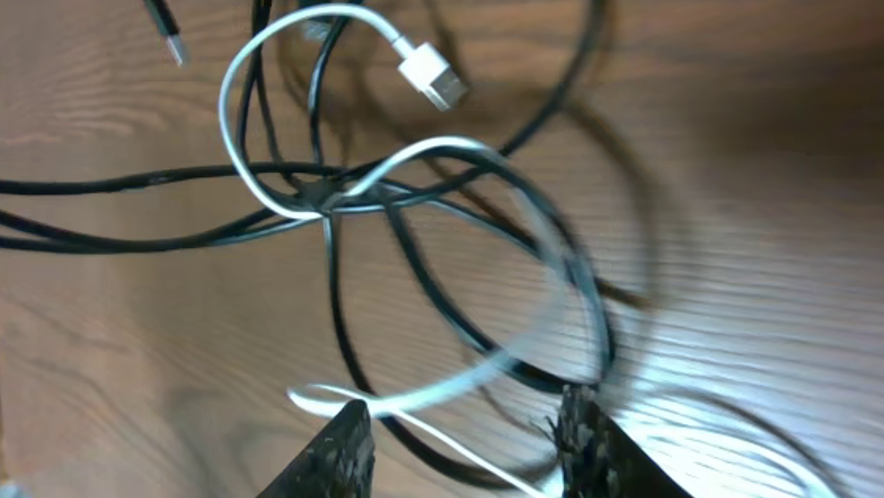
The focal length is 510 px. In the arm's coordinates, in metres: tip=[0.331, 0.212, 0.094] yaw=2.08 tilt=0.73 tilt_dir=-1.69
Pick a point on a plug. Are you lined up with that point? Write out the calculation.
Plug: pixel (424, 68)
Spot straight below the gripper: (628, 355)
Offset right in the image ≈ -0.079 m
Offset up in the image ≈ 0.111 m
Image right, in the arm's axes = (cos(yaw), sin(yaw)) = (cos(2.08), sin(2.08)) = (-0.487, 0.873)
Image up, in the arm's axes = (-sin(yaw), cos(yaw)) = (-0.873, -0.487)
Move = offset right × image right + offset up × image up = -0.079 × (-0.487, 0.873) + 0.111 × (-0.873, -0.487) = (-0.058, -0.123) m
Target = tip + move = (0.331, 0.212) + (-0.058, -0.123) = (0.273, 0.089) m
Distance to move = √((-0.058)² + (-0.123)²) = 0.136 m
Lined up (within 0.02 m)? 0.136 ≥ 0.02, so no
